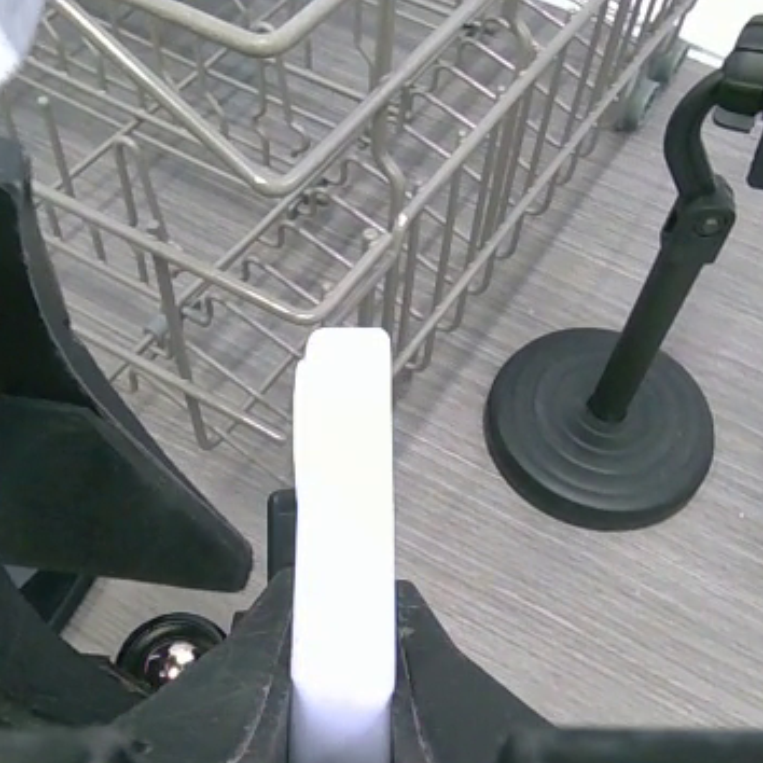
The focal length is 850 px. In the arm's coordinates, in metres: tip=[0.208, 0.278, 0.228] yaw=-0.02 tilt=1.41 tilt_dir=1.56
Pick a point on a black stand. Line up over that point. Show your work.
Black stand: at (598, 421)
Spot straight below the gripper: (343, 602)
Error right in the picture ≈ 0.113 m
Error up in the picture ≈ 0.177 m
Picture right, in the arm's axes = (cos(yaw), sin(yaw)) = (cos(-0.02), sin(-0.02)) = (1.000, -0.020)
Picture up, in the arm's axes = (-sin(yaw), cos(yaw)) = (0.020, 1.000)
Move = error right × picture right + error up × picture up = 0.113 × (1.000, -0.020) + 0.177 × (0.020, 1.000) = (0.117, 0.175) m
Target = tip + move = (0.208, 0.278) + (0.117, 0.175) = (0.325, 0.453) m
Length of the move = √(0.117² + 0.175²) = 0.211 m
Lined up already (within 0.02 m)? 0.211 ≥ 0.02, so no
